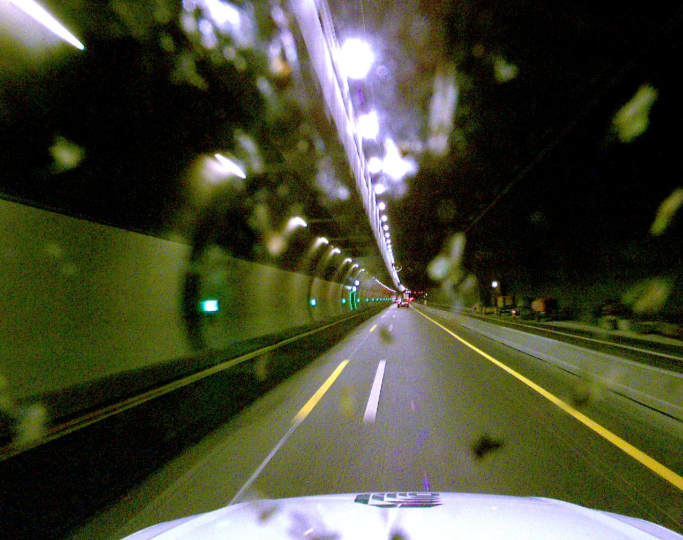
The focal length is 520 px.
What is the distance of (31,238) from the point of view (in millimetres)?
8958

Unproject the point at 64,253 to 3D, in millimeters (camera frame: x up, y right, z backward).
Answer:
(270, -4898, -9864)

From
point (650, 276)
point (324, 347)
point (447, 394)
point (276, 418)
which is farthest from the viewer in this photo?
point (650, 276)

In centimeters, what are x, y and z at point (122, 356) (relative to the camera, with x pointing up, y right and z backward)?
(-182, -457, -1143)

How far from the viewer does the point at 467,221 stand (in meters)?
41.4

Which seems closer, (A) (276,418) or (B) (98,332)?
(A) (276,418)

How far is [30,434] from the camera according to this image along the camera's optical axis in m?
6.36

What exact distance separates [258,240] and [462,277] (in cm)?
6208

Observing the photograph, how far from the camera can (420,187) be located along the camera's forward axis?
102 ft

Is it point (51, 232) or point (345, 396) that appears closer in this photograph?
point (345, 396)

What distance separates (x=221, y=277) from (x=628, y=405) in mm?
13903

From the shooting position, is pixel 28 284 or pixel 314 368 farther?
pixel 314 368

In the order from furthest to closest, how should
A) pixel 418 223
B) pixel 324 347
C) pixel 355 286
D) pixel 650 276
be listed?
pixel 355 286 > pixel 418 223 > pixel 650 276 > pixel 324 347

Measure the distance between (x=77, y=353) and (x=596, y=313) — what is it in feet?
74.0

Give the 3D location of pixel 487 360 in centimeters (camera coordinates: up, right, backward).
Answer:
(-218, 362, -1230)

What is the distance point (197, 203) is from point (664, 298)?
18.0 meters

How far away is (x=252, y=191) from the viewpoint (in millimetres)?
16901

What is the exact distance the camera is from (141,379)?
33.0 feet

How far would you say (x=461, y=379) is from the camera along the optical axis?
9365 mm

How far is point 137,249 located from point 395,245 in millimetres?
49576

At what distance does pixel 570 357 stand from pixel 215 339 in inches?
432

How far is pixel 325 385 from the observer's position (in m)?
9.17

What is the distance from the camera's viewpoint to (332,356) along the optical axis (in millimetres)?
13714
